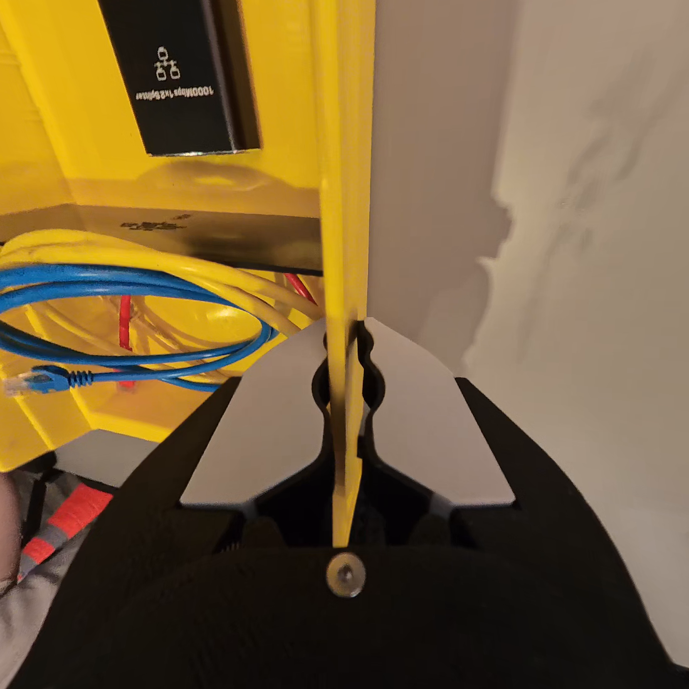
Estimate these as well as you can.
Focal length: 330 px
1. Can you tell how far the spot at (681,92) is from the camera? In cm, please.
11.7 centimeters
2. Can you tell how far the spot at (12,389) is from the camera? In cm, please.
18.5 centimeters
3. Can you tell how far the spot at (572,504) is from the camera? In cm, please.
6.3 centimeters
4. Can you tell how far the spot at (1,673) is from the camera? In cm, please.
34.0 centimeters
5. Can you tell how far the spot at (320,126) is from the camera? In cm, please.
7.7 centimeters
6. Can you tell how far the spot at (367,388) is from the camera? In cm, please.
10.5 centimeters
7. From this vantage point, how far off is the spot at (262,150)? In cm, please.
16.2 centimeters
